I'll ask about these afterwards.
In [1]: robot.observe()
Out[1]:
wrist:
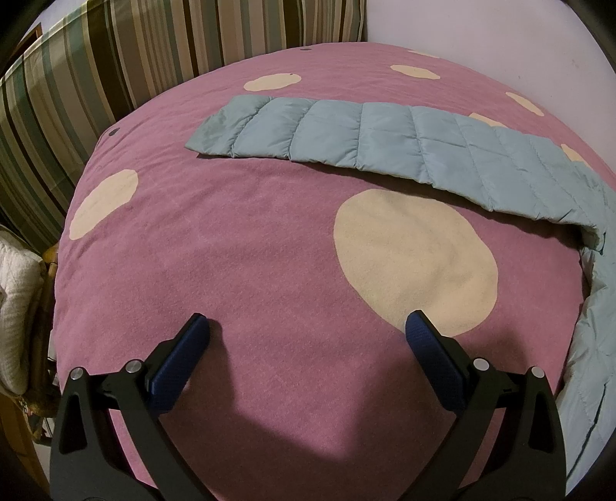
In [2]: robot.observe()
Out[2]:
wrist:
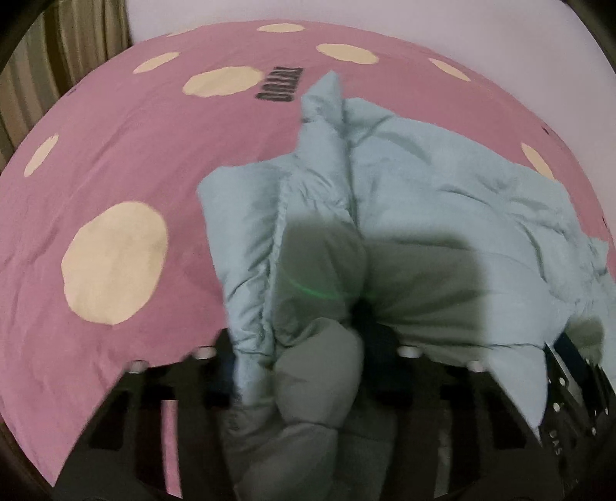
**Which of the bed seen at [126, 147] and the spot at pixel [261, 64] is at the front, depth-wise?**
bed seen at [126, 147]

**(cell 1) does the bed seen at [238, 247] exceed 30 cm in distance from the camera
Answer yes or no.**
No.

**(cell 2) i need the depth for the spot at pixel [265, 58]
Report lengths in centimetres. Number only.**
27.3

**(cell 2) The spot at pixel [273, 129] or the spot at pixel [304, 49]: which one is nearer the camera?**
spot at pixel [273, 129]

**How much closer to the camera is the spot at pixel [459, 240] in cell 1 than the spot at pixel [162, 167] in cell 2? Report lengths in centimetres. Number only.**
3.7

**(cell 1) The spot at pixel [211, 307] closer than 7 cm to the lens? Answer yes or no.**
No.

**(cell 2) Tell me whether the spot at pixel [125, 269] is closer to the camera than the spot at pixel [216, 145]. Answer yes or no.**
Yes.

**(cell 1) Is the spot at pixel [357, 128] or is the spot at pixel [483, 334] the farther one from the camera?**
spot at pixel [357, 128]

